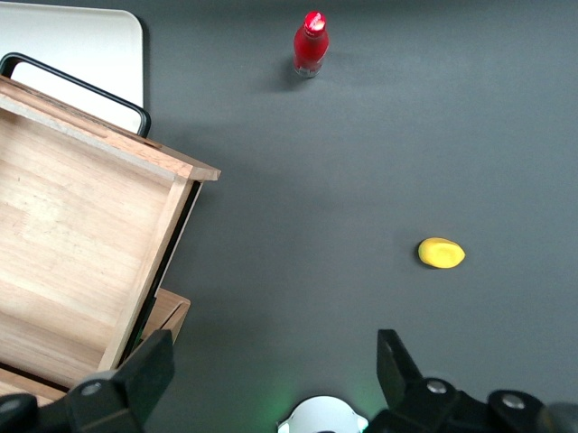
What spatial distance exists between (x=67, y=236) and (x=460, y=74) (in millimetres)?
694

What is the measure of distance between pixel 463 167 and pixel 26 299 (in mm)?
739

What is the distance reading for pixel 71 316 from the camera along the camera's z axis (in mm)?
468

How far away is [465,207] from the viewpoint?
668 mm

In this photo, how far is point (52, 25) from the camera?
0.608m

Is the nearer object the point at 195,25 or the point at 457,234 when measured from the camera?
the point at 195,25

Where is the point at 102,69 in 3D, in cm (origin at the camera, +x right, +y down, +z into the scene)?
(-34.3, -26.5, 62.0)

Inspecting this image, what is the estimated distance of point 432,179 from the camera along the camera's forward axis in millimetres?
659

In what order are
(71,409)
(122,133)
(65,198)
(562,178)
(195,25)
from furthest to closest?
(562,178) → (195,25) → (65,198) → (122,133) → (71,409)

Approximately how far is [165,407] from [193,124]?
0.575m

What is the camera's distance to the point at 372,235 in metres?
0.671

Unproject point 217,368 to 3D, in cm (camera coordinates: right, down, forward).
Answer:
(-15.4, 30.8, 70.2)

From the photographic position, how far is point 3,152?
440 mm

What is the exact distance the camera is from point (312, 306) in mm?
689

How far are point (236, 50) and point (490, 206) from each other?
562 mm

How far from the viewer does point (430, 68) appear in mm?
632

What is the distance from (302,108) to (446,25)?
29.8 centimetres

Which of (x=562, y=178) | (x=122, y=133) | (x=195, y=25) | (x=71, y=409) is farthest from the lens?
(x=562, y=178)

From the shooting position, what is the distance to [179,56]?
0.621m

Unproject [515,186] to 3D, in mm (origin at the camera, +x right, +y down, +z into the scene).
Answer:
(428, -59, 665)

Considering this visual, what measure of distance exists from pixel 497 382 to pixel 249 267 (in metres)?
0.572

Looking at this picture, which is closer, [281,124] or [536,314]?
[281,124]

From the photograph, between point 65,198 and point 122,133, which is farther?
point 65,198
